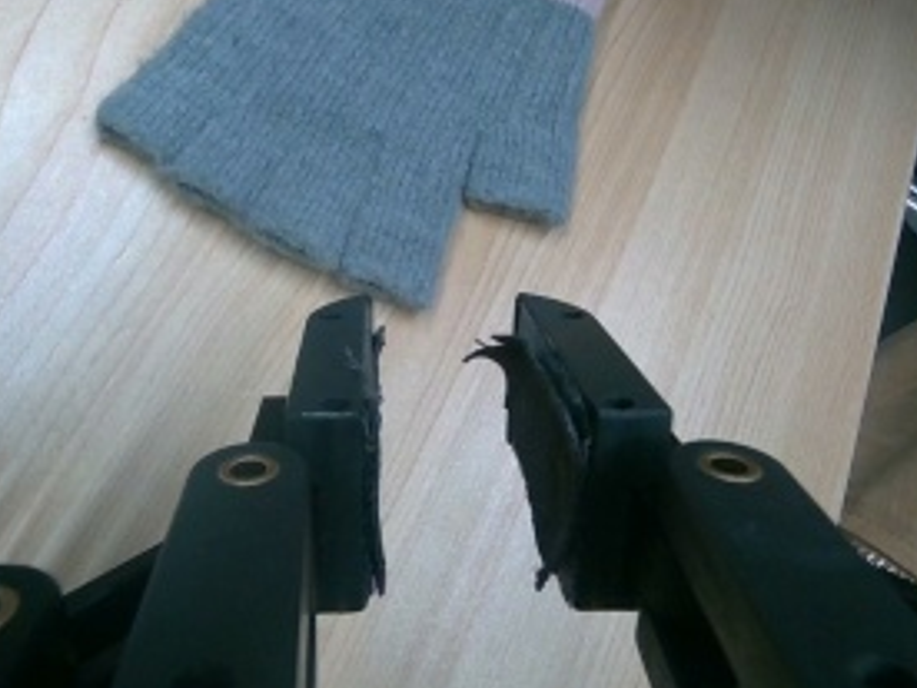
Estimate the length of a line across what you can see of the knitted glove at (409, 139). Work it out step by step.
Physical span ~ 12.5 cm
Edge pixels: (117, 139), (576, 139)
Span in pixels = 576 - 117 = 459 px
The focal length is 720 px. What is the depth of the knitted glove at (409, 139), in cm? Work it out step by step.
Distance = focal length * physical span / span in pixels = 720 * 12.5 / 459 = 19.6 cm
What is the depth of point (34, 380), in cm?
15.6
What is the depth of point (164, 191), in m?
0.176
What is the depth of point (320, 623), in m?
0.154
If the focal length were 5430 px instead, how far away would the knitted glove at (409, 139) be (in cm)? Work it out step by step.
Distance = focal length * physical span / span in pixels = 5430 * 12.5 / 459 = 147.9 cm
